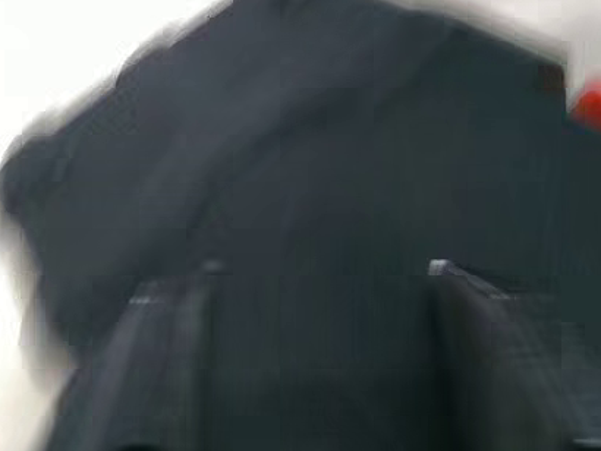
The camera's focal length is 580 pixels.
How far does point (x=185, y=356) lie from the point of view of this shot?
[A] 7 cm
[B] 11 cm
A
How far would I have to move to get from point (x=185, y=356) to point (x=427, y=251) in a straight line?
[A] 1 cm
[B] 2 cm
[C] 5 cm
C
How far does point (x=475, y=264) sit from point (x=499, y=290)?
1 cm
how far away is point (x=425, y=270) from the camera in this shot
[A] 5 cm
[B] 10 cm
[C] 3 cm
B
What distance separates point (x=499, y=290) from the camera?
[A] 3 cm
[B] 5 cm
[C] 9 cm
C
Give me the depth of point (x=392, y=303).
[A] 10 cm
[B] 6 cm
A
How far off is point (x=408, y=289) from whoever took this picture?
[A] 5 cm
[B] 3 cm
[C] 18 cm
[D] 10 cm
D
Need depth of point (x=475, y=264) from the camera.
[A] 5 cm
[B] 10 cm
B
